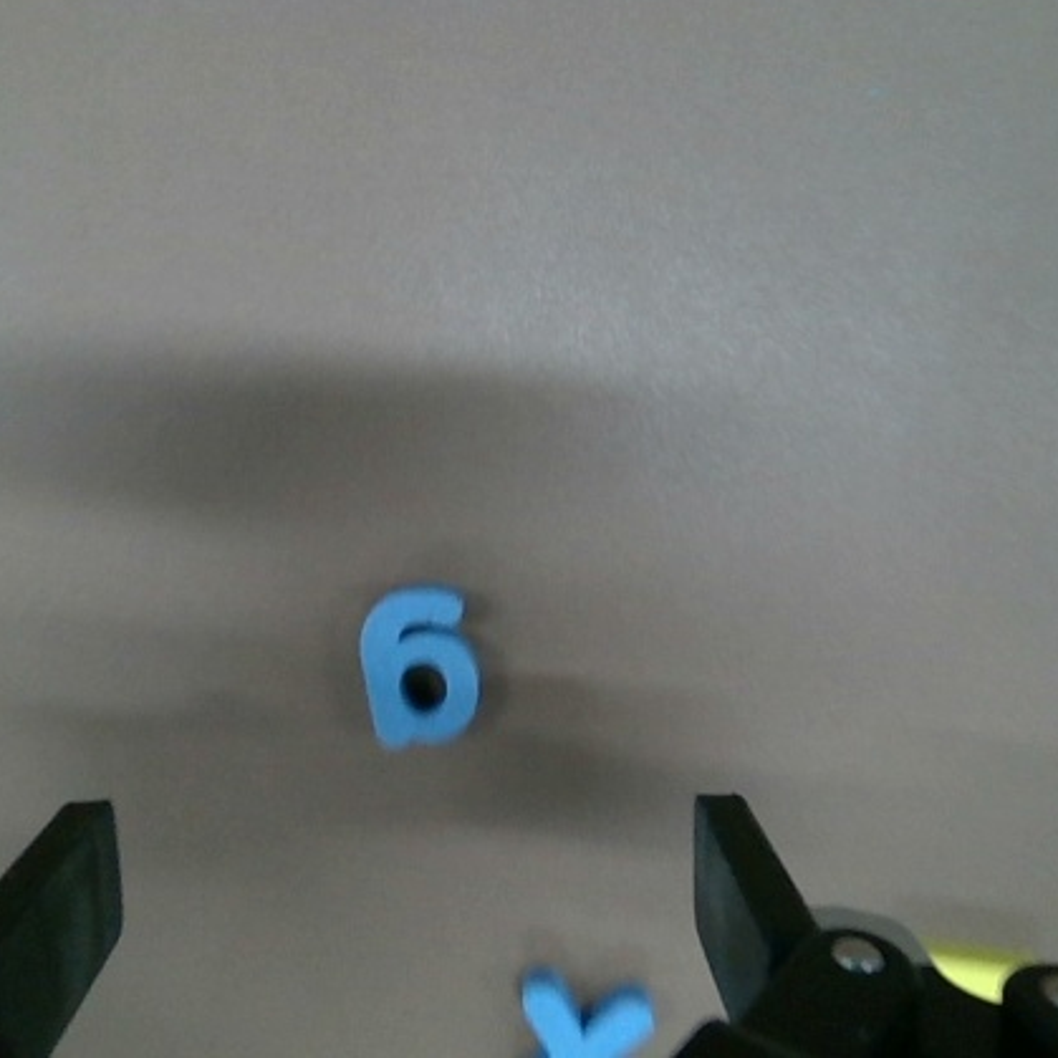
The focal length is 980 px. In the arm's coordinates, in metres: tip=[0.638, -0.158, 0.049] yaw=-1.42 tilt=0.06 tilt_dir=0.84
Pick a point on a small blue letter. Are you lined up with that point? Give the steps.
Small blue letter: at (420, 660)
Spot straight below the gripper: (427, 722)
Offset right in the image: about -0.001 m
Offset up in the image: about 0.012 m
Image right, in the arm's axes = (cos(yaw), sin(yaw)) = (cos(-1.42), sin(-1.42)) = (0.150, -0.989)
Image up, in the arm's axes = (-sin(yaw), cos(yaw)) = (0.989, 0.150)
Move = offset right * image right + offset up * image up = -0.001 * (0.150, -0.989) + 0.012 * (0.989, 0.150) = (0.012, 0.003) m
Goal = tip + move = (0.638, -0.158) + (0.012, 0.003) = (0.650, -0.155) m
Distance to move = sqrt(0.012^2 + 0.003^2) = 0.012 m
Lined up (within 0.02 m)? 0.012 < 0.02, so yes
